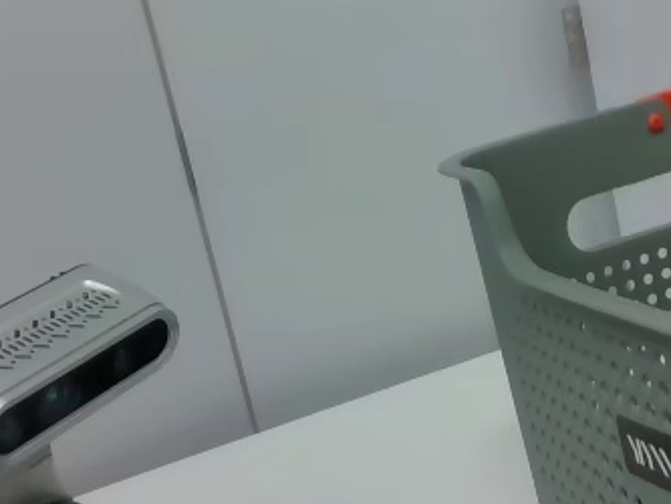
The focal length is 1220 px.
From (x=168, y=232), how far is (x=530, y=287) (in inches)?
17.10

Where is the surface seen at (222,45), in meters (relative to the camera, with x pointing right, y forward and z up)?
(-0.078, 0.839, 0.143)

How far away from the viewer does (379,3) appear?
0.86 m

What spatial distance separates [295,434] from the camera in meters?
0.83

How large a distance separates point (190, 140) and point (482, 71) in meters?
0.22

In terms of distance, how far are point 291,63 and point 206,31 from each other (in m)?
0.06

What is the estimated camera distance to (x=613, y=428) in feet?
1.47

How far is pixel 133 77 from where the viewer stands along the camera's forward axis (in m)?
0.83

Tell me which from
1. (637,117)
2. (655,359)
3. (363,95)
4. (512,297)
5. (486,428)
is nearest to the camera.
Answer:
(655,359)

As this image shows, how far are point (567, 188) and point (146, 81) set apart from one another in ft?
1.18

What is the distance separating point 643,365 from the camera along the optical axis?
1.337 feet

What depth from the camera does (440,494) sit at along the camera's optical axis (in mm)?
691

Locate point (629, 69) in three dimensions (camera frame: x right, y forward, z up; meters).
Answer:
(0.202, 0.843, 0.126)

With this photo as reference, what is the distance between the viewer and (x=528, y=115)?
0.91m

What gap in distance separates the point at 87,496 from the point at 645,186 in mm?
450

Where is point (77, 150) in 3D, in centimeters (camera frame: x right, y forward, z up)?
(-17.5, 82.6, 6.9)

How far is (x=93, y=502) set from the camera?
0.79 meters

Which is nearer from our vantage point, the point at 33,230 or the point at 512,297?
the point at 512,297

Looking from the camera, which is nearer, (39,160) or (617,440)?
(617,440)

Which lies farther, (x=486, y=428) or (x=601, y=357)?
(x=486, y=428)

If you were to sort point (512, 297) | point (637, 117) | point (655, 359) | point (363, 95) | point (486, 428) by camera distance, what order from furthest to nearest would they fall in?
1. point (363, 95)
2. point (486, 428)
3. point (637, 117)
4. point (512, 297)
5. point (655, 359)

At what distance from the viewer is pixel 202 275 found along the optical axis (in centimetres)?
86.8

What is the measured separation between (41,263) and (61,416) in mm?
435
